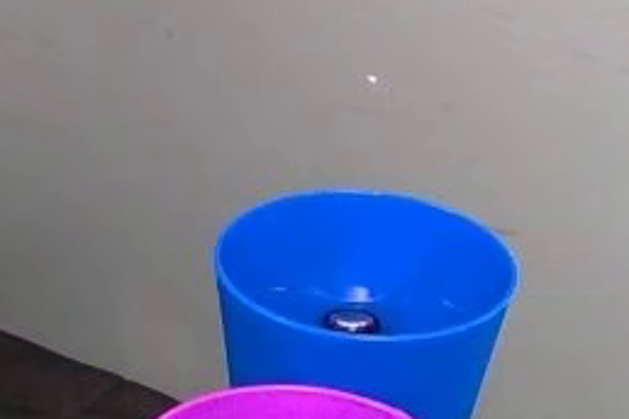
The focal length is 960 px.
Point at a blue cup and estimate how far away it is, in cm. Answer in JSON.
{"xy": [376, 293], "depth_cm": 23.0}
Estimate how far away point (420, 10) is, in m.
0.60
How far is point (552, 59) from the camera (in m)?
0.57
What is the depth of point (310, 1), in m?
0.63
